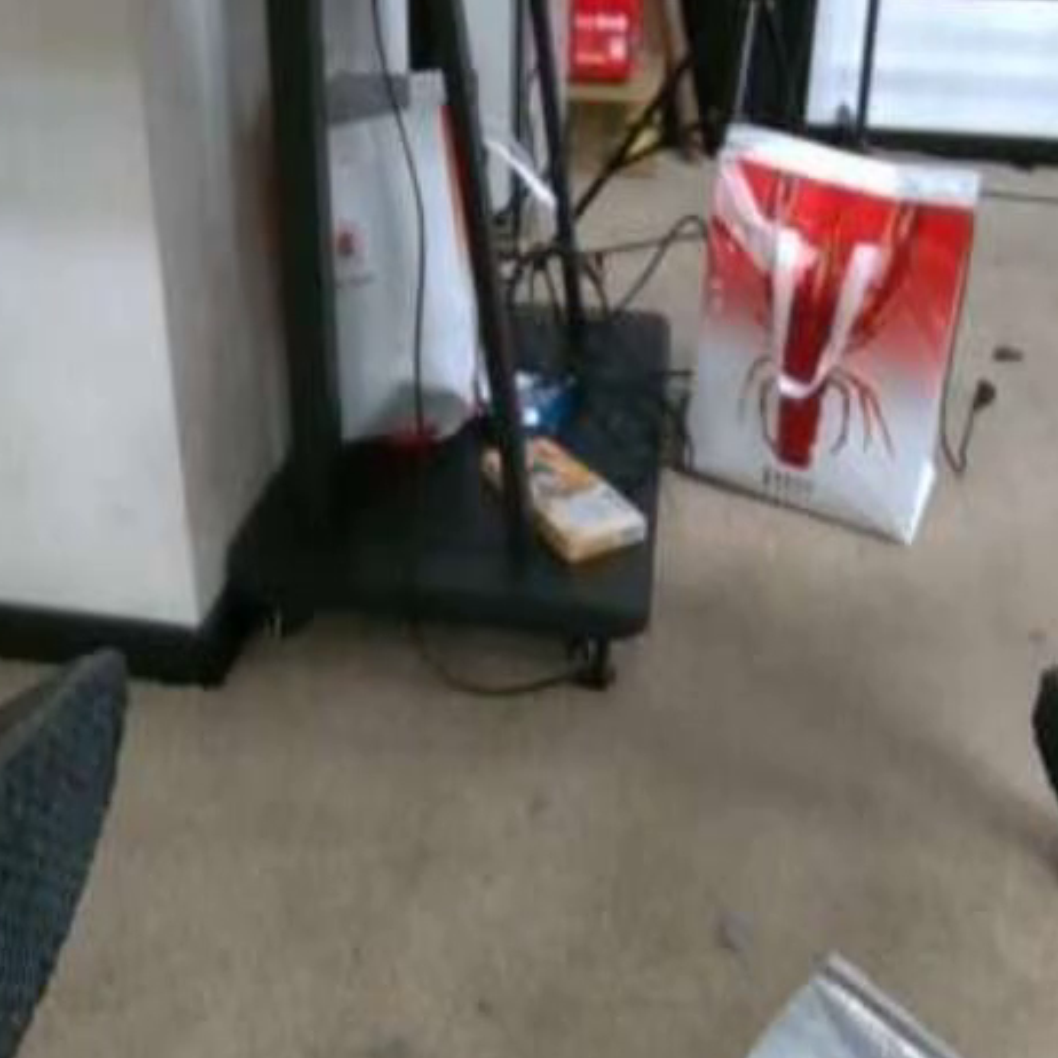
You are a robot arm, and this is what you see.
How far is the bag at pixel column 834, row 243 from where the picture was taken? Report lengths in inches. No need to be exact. ~48 in
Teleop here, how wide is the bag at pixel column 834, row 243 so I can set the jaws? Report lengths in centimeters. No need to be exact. ~27 cm
